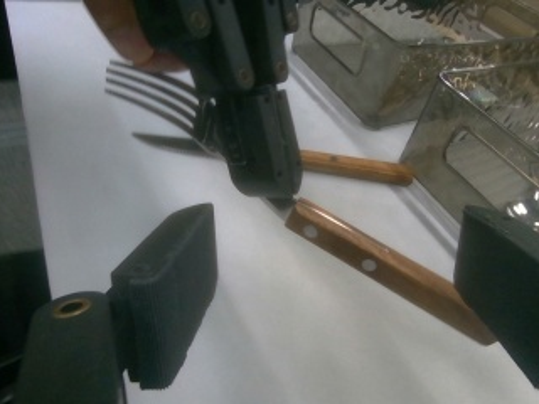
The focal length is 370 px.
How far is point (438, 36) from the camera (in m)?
0.494
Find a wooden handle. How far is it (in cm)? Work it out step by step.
Pixel: (428, 290)
Endpoints: (386, 287), (404, 257)
Apparent size = sqrt((404 - 386)^2 + (287 - 257)^2) = 35 px
Actual size ≈ 1.4 cm
Depth = focal length * actual size / apparent size = 370 * 1.4 / 35 = 14.8 cm
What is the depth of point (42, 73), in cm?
28.3
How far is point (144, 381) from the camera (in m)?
0.069
